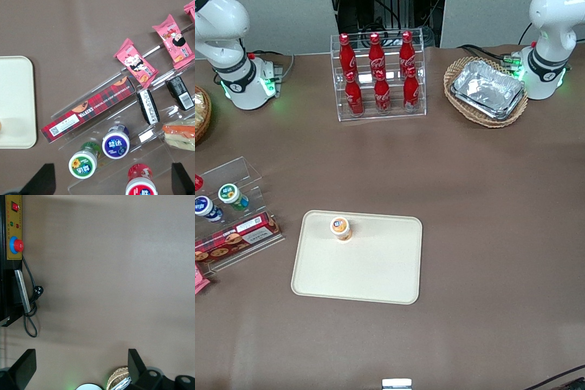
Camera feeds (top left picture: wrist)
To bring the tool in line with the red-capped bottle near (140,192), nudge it right.
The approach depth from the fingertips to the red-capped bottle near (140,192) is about 16.7 centimeters.
